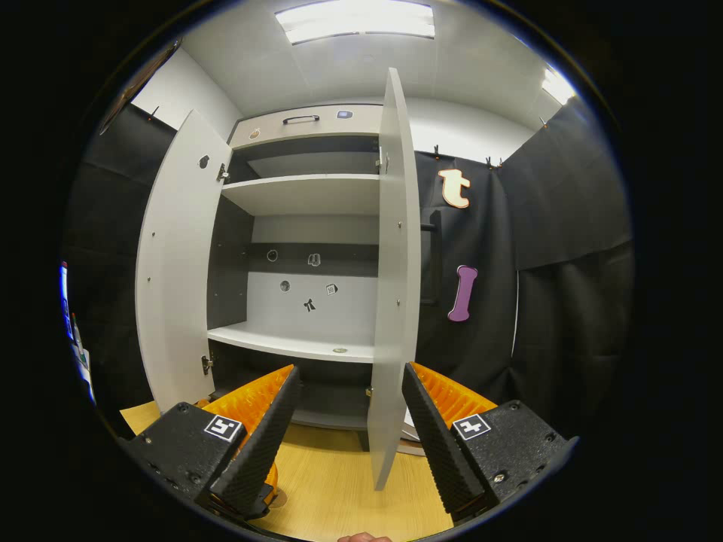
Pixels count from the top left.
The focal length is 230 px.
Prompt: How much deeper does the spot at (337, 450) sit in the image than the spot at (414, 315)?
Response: 6.7 inches

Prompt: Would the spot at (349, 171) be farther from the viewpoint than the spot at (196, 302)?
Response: yes

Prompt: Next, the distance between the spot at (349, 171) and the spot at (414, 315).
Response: 26.1 inches

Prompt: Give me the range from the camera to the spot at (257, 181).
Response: 19.3 inches

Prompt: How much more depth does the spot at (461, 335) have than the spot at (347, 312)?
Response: 9.3 inches

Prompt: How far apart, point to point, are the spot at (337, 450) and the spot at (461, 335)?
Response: 32.4 inches

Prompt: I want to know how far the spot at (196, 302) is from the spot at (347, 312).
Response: 18.7 inches

